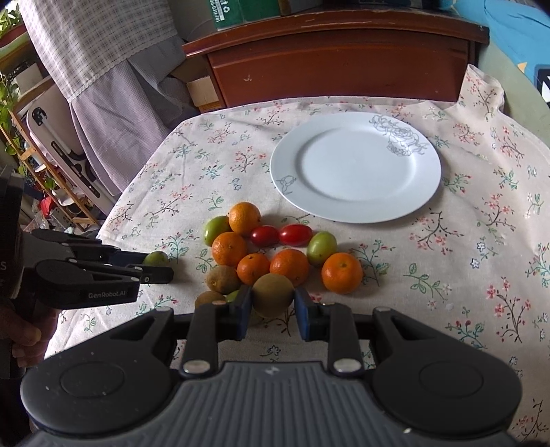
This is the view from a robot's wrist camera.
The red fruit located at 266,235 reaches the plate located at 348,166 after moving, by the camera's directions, 3.7 in right, 3.1 in up and 1.7 in forward.
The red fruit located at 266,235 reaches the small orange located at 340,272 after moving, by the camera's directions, 2.3 in right, 1.1 in down and 2.2 in back.
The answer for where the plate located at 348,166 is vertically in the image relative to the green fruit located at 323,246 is up.
